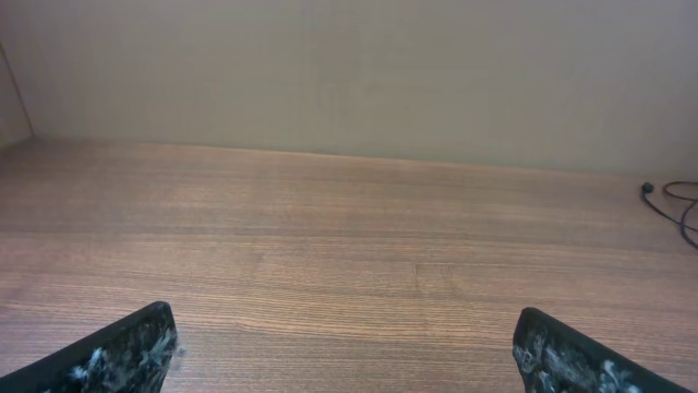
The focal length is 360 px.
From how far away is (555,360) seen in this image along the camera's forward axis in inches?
3.06

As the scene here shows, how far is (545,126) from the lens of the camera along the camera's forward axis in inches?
24.31

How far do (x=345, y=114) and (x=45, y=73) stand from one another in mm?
496

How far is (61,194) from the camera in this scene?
45.7 cm

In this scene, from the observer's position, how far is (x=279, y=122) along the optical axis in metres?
0.618

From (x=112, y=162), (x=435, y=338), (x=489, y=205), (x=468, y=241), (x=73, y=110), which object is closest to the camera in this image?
(x=435, y=338)

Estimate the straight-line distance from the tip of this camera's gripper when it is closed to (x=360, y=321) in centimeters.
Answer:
23.2

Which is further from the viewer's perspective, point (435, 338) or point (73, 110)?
point (73, 110)

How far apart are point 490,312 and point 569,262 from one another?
0.147 m

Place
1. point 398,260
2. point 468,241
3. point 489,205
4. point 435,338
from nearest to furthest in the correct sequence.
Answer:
1. point 435,338
2. point 398,260
3. point 468,241
4. point 489,205

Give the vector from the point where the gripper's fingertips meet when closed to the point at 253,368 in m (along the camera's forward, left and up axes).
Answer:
(0.172, 0.072, -0.096)

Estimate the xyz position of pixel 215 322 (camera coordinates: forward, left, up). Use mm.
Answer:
(301, 115, -107)

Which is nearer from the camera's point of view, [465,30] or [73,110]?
[465,30]

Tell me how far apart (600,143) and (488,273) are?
43.0 centimetres

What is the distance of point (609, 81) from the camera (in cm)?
57.8

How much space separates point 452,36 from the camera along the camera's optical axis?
547 mm

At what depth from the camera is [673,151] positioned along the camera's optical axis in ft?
2.090

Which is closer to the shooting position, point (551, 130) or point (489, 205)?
point (489, 205)

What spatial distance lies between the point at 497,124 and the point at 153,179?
1.852 feet

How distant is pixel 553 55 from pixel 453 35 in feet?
0.547

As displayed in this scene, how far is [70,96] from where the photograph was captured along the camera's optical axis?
593 millimetres

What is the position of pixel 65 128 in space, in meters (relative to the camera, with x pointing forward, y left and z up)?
(0.619, 0.503, 0.122)

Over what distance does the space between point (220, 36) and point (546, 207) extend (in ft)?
1.836

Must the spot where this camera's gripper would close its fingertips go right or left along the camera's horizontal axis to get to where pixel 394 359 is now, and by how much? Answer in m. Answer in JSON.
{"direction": "right", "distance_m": 0.037}

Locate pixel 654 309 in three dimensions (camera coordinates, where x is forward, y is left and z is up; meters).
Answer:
(0.352, -0.307, -0.113)

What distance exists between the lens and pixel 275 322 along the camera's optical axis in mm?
306

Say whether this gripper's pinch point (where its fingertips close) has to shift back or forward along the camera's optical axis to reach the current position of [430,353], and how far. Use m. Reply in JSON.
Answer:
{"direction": "forward", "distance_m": 0.195}
